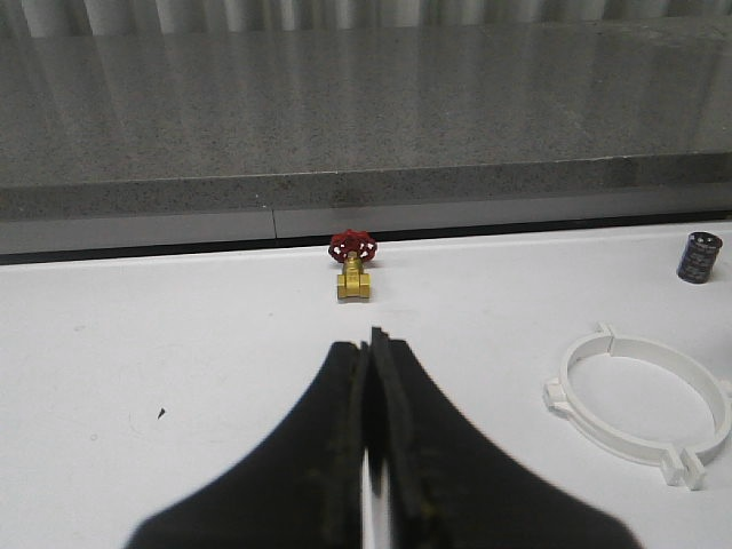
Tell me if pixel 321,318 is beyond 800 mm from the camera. no
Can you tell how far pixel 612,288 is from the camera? 570 mm
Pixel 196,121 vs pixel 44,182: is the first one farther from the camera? yes
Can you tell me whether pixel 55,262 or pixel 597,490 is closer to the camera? pixel 597,490
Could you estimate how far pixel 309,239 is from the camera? 647 mm
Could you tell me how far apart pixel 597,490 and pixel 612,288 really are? 236 mm
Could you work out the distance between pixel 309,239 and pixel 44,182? 280 mm
